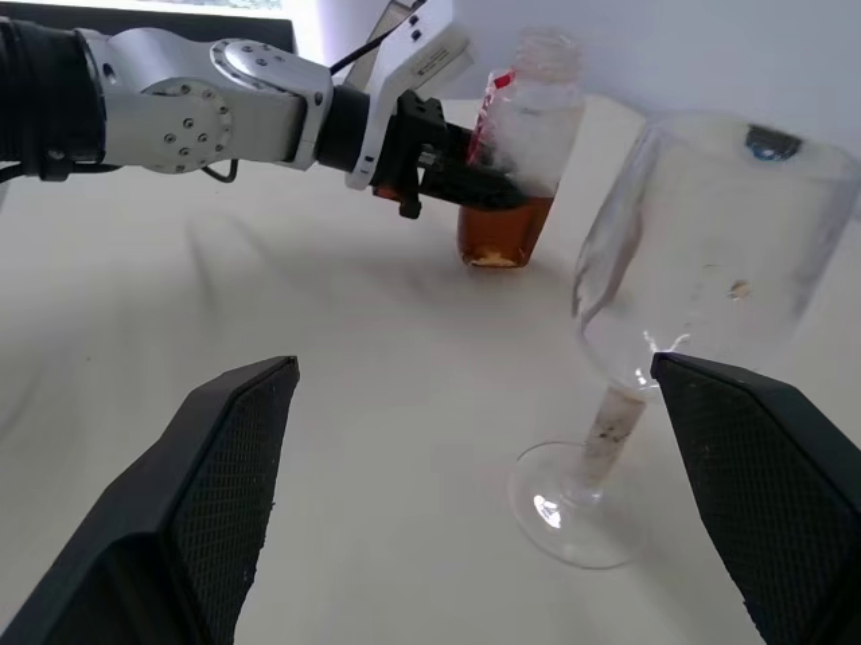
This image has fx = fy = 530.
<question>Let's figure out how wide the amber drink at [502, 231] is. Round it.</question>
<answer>6 centimeters, roughly.</answer>
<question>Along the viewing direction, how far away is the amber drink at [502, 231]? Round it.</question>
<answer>Its depth is about 39 centimeters.</answer>
